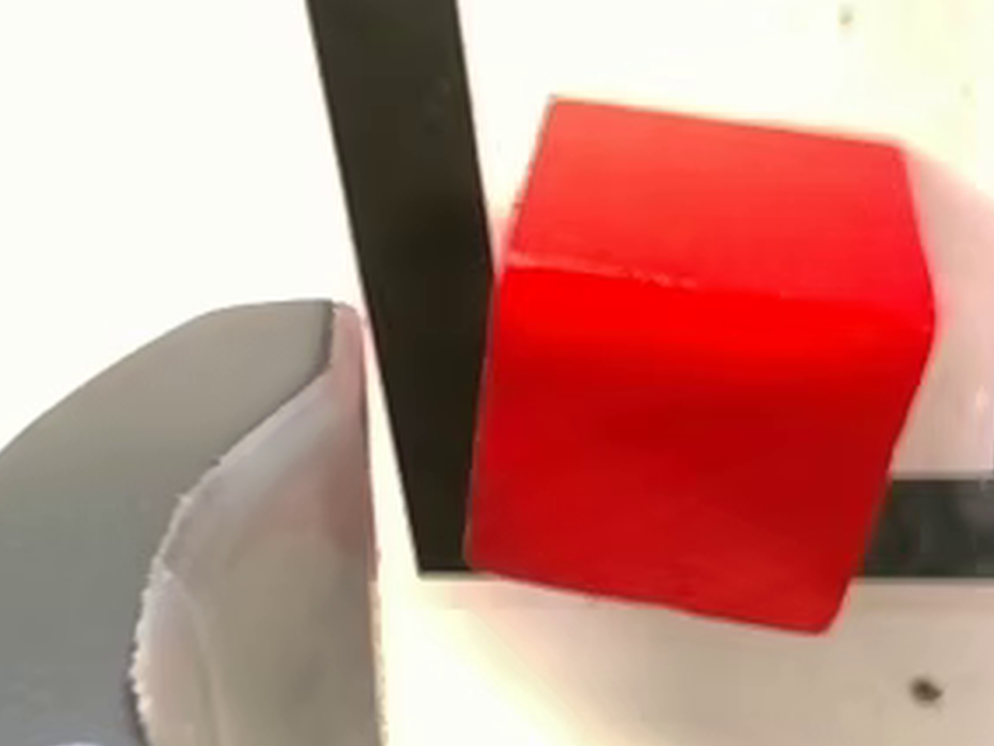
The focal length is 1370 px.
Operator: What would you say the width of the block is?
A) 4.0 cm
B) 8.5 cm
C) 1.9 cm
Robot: A
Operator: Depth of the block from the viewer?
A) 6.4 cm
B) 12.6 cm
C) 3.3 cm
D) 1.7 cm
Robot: B
